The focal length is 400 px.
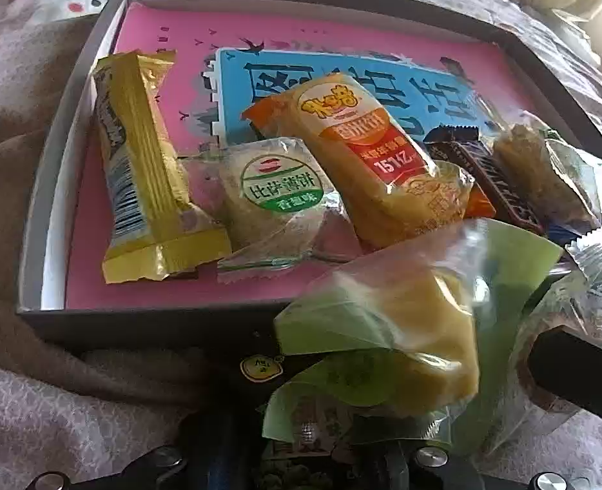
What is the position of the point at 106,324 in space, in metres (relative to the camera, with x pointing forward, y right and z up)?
(0.088, -0.048, -0.019)

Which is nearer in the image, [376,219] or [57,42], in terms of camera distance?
[376,219]

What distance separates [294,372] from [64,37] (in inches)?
8.64

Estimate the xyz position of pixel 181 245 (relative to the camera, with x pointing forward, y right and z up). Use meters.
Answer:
(0.117, -0.036, 0.000)

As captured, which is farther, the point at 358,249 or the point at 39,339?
the point at 358,249

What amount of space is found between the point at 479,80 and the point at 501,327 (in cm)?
22.6

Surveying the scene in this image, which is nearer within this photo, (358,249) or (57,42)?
(358,249)

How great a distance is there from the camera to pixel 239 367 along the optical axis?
96 mm

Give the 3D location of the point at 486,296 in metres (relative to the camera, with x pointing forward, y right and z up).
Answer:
(0.087, 0.044, -0.011)

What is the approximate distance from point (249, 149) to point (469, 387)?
9.6 centimetres

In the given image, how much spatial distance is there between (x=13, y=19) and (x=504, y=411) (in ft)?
1.118

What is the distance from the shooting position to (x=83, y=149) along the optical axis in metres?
0.141

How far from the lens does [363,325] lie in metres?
0.076

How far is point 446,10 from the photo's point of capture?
25.6 cm

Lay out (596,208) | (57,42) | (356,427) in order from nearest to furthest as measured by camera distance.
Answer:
(356,427) → (596,208) → (57,42)

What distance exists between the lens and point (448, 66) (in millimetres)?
252

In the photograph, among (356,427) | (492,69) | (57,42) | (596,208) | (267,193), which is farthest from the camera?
(492,69)

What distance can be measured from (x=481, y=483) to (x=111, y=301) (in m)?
0.112

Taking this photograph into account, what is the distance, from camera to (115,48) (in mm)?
182

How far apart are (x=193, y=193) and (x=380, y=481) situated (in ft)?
0.324

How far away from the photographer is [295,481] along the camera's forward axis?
0.088 metres

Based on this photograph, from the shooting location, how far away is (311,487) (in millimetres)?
86

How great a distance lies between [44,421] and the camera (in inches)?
3.00
